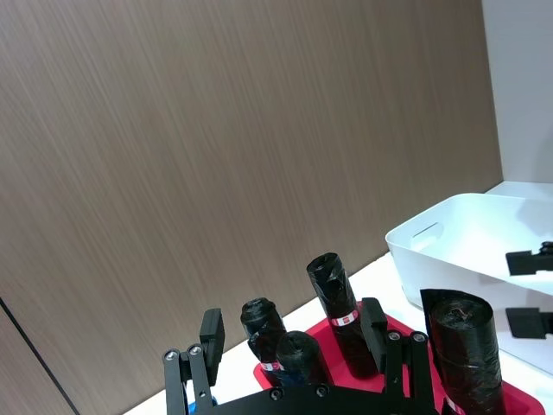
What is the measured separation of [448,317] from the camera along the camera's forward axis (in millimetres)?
264

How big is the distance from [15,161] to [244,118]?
31.1 centimetres

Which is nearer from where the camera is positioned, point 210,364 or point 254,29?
point 210,364

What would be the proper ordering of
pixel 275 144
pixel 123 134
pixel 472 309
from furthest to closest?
pixel 275 144 > pixel 123 134 > pixel 472 309

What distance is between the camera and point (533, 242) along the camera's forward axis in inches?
20.06

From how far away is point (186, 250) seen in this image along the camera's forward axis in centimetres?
52.4

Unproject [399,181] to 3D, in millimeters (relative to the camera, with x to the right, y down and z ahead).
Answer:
(249, -44, 696)

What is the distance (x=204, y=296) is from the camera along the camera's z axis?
545mm

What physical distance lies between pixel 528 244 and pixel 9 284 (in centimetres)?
73.1

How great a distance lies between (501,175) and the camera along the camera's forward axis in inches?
32.81

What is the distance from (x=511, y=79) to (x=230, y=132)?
0.64m

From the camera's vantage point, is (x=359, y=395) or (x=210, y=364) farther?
(x=210, y=364)

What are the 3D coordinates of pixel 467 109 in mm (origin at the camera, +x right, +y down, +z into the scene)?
(423, -209, 755)

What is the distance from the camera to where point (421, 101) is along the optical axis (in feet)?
2.28

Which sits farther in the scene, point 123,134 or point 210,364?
point 123,134

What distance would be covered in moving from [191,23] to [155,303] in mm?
414

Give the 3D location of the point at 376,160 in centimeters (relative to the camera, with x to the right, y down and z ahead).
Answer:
(19.2, -8.3, 66.4)

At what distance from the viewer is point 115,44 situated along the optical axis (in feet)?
1.48

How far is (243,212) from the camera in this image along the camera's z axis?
55.7 centimetres

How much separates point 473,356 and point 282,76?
46.5cm

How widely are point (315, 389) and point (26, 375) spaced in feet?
1.63

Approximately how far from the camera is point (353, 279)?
2.162ft

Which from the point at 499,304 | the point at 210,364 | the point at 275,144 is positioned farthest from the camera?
the point at 275,144
